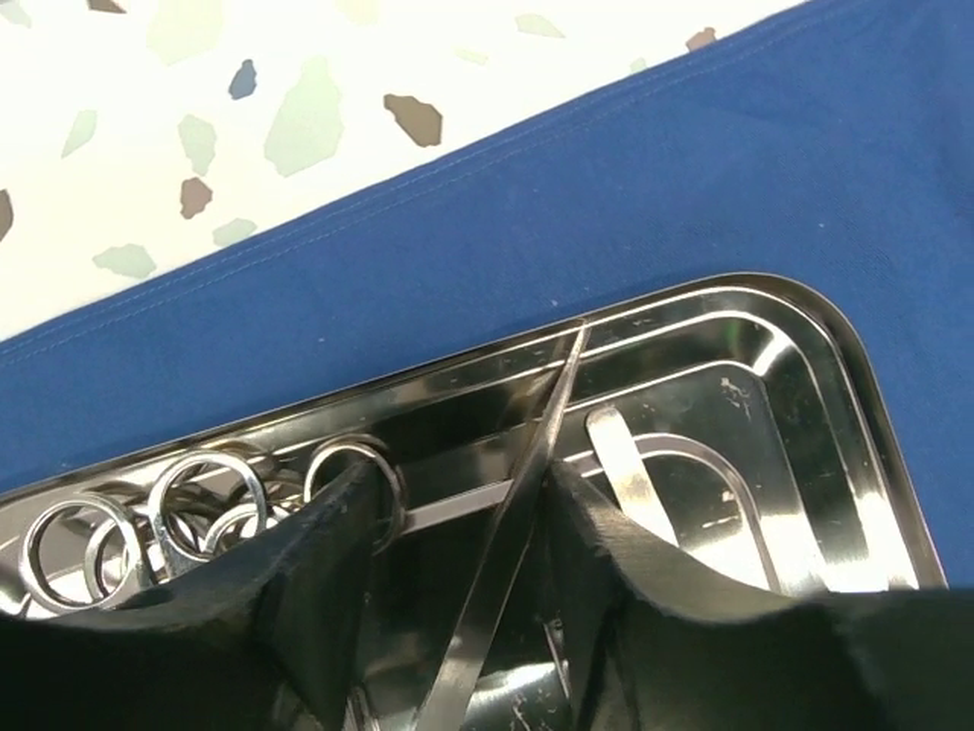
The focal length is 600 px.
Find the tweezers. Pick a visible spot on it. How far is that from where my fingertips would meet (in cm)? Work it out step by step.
Where the fingertips would meet: at (464, 468), depth: about 14.8 cm
Tweezers: at (467, 655), depth: about 14.8 cm
Forward = object depth - fingertip depth = 14.8 - 14.8 = 0.0 cm
Right of the fingertips: about 0.1 cm
Down from the fingertips: about 4.7 cm
Distance = sqrt(forward^2 + right^2 + down^2) = sqrt(0.0^2 + 0.1^2 + 4.7^2) = 4.7 cm
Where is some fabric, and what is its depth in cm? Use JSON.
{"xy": [802, 148], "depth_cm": 16.4}
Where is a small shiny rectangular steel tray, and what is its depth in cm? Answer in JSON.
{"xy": [738, 379], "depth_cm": 15.8}
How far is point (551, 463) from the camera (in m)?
0.14
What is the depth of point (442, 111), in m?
0.16
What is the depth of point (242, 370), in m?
0.15
